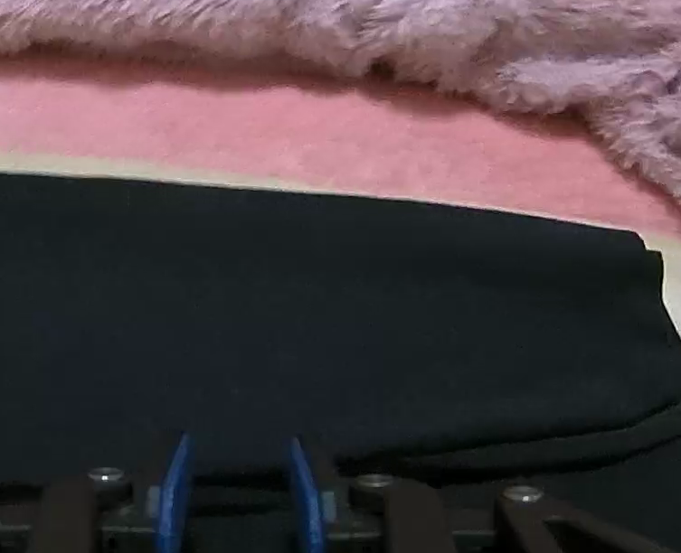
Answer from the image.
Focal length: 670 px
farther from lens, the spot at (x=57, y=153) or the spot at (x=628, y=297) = the spot at (x=57, y=153)
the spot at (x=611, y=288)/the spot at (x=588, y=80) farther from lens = the spot at (x=588, y=80)
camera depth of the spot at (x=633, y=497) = 18.7 centimeters
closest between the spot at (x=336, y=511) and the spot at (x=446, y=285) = the spot at (x=336, y=511)
